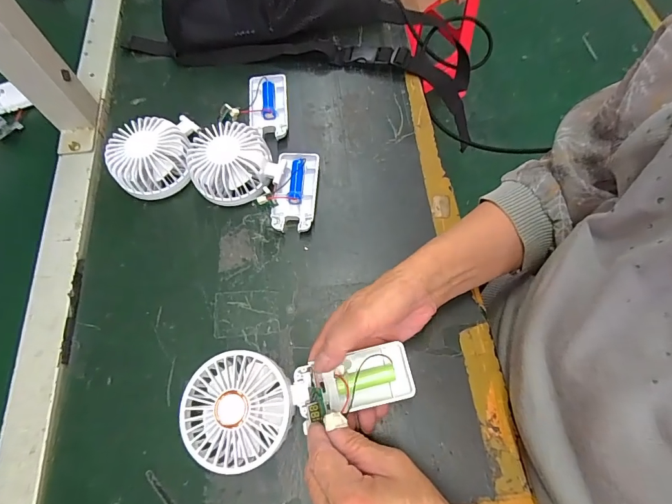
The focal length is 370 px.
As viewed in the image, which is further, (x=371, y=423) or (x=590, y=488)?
(x=371, y=423)

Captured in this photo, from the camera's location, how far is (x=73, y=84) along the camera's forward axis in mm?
404

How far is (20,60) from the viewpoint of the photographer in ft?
1.157

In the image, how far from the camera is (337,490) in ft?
0.723

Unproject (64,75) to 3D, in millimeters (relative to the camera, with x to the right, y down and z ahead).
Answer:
(-289, -188, 393)

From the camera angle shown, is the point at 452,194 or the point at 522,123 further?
the point at 522,123

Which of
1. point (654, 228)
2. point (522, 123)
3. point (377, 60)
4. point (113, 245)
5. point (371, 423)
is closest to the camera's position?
point (654, 228)

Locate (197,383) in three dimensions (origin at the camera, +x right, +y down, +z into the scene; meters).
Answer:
(-0.112, 0.107, 0.301)

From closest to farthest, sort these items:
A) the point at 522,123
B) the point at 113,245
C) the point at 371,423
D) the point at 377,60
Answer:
the point at 371,423 < the point at 113,245 < the point at 377,60 < the point at 522,123

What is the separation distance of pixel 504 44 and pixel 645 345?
60.45 inches

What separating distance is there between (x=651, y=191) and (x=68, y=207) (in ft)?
1.668

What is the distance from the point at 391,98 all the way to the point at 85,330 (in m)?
0.419

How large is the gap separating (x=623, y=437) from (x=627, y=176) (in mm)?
159

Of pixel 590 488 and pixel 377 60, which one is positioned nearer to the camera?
pixel 590 488

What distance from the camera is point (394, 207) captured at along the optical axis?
1.307 ft

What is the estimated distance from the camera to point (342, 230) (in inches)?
15.45

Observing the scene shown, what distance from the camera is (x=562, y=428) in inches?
9.97

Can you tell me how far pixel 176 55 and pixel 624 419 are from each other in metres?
0.580

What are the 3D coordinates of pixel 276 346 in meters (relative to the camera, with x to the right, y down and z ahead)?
(-0.056, 0.089, 0.348)

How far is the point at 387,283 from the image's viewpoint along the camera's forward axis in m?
0.290

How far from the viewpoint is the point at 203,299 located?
36.9 centimetres

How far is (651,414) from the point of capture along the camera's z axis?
204 millimetres

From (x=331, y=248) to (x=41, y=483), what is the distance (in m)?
0.319
